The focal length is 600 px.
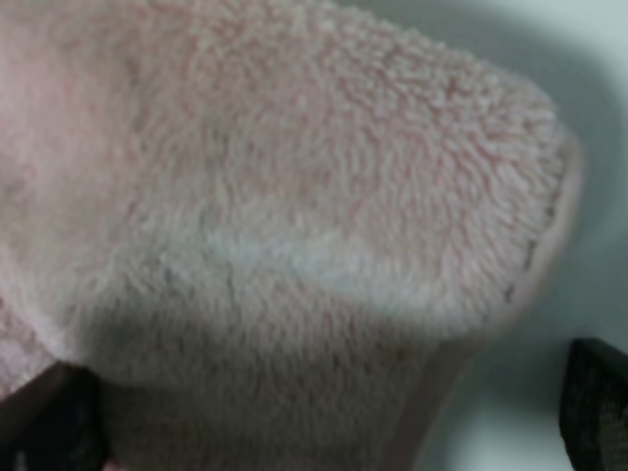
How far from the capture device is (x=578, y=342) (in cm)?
11.1

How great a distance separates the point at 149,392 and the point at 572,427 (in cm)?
8.1

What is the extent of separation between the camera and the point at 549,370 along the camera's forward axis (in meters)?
0.115

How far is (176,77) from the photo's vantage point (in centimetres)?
9.2

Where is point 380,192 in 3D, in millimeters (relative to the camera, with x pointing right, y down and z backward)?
(10, -7, -97)

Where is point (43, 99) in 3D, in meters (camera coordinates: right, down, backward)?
(-0.042, -0.021, -0.094)

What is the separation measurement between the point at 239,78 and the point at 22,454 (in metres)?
0.068

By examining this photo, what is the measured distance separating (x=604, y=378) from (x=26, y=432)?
0.314ft

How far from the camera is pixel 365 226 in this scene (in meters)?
0.097

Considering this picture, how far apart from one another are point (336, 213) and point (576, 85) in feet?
0.134

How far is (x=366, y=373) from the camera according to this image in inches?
4.24

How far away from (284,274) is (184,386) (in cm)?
2.9

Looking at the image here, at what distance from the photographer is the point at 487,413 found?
0.119 meters

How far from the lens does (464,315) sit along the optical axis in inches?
4.05

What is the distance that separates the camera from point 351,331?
0.344 feet

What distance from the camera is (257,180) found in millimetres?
95

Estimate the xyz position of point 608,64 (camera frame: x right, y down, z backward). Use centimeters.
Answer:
(4.3, -2.6, -8.9)
